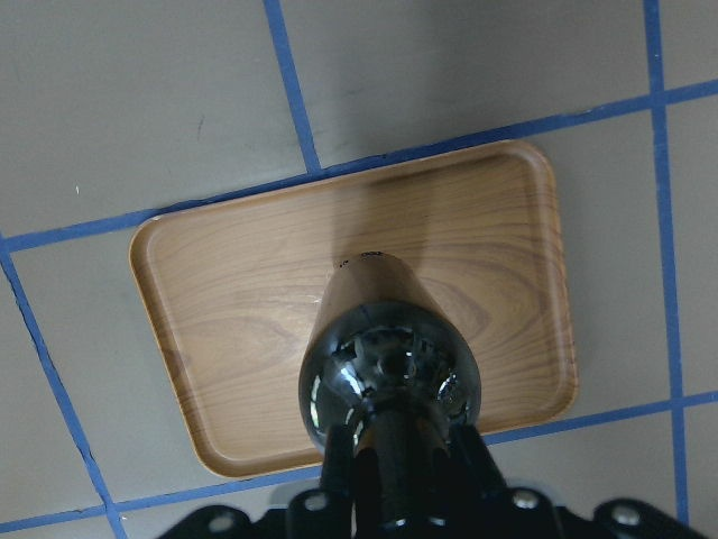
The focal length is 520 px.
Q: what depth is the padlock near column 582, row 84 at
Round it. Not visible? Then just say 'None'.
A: None
